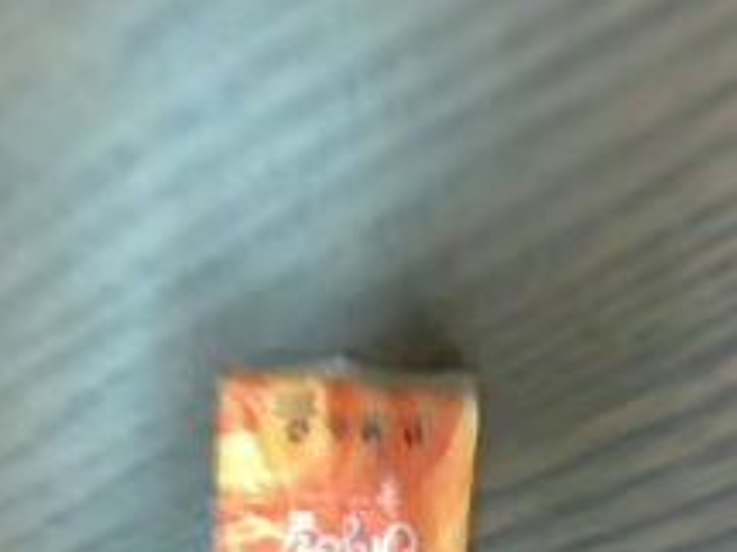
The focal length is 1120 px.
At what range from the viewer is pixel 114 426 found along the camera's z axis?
0.787 feet

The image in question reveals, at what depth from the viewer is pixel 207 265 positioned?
23.8cm

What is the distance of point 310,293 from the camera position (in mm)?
239

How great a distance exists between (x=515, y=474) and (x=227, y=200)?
0.084 metres

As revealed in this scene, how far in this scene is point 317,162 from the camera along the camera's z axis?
0.778ft

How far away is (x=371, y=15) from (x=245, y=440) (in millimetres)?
91

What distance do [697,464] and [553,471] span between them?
0.095ft

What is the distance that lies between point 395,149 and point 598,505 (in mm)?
86

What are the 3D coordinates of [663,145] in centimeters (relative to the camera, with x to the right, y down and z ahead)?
(5.8, -2.6, 23.8)

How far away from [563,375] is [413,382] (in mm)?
35

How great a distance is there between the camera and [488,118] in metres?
0.237

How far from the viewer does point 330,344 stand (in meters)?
0.239

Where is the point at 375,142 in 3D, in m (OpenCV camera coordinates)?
(0.000, -0.027, 0.237)

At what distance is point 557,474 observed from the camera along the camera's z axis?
0.242 metres

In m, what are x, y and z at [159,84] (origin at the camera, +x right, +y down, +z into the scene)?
(-0.045, -0.041, 0.236)

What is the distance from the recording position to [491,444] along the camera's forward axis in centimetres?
24.1

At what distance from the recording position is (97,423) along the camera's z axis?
24.0 centimetres

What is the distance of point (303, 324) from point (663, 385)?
7.5cm
